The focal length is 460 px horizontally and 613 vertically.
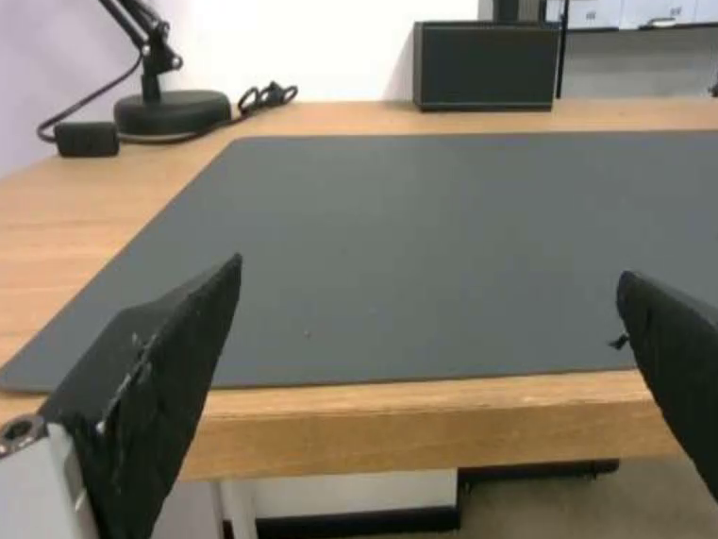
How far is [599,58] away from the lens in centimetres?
280.1

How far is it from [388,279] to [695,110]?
662 mm

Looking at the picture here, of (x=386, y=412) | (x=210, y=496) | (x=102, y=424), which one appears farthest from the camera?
(x=210, y=496)

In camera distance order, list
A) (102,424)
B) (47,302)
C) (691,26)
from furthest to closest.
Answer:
(691,26) → (47,302) → (102,424)

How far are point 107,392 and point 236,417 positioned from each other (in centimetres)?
12.0

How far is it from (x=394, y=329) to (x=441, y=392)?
0.038 metres

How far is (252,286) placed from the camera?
10.33 inches

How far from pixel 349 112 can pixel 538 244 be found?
464 millimetres

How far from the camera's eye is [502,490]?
3.849 ft

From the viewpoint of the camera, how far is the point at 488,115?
654mm

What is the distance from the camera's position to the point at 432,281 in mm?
260

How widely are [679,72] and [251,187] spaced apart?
3346mm

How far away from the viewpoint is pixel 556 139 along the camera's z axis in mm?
524

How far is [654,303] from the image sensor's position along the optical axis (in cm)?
10.2

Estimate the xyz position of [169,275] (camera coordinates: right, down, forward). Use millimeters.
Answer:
(-110, 3, 274)

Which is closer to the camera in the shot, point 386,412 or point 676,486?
point 386,412

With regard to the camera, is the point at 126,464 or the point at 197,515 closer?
the point at 126,464

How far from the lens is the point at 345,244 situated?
306mm

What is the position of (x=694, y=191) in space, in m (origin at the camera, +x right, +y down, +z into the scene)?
(0.287, -0.050, 0.368)

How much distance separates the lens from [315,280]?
0.266 meters

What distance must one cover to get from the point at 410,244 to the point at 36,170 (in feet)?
1.334

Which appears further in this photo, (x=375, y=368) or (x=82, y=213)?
(x=82, y=213)

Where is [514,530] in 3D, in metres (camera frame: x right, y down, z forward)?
(0.381, 0.478, 1.079)
